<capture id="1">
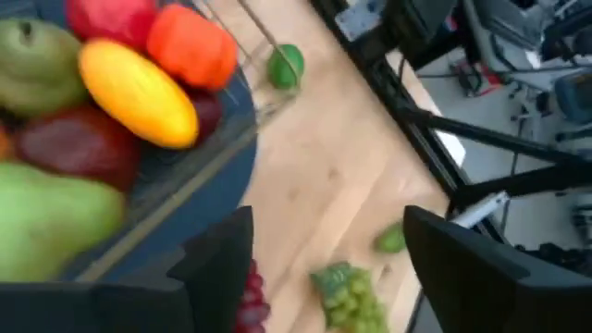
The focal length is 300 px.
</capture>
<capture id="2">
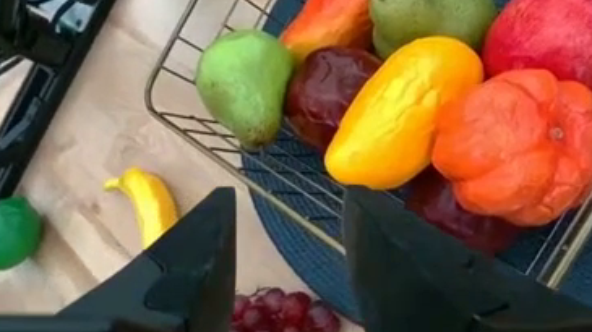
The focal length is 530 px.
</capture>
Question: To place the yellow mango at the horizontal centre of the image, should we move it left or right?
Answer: Left

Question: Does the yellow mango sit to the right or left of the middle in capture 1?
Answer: Left

